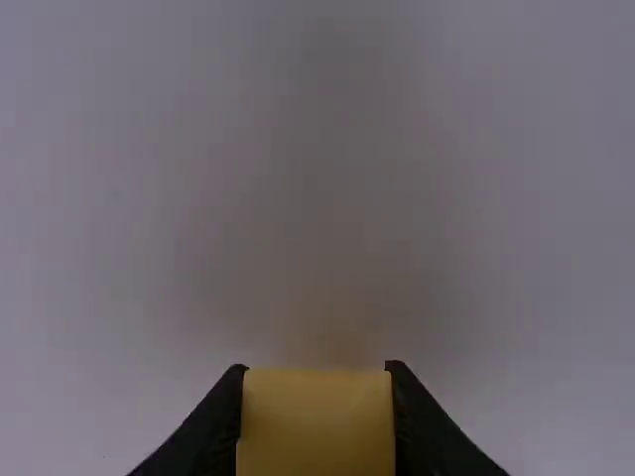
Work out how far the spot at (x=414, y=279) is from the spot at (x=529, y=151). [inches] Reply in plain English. Measured in 3D, the distance from the spot at (x=414, y=279) to the spot at (x=529, y=151) is 1.7in.
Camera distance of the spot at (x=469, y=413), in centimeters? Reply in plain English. In camera coordinates, the spot at (x=469, y=413) has a depth of 12.6cm.
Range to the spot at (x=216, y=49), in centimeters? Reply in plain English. The camera sees the spot at (x=216, y=49) at a depth of 8.5cm.
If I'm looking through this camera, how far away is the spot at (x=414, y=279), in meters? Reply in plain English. In this image, the depth of the spot at (x=414, y=279) is roughly 0.106m.
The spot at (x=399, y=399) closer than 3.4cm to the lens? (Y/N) N
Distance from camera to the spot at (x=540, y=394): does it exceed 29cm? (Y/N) N
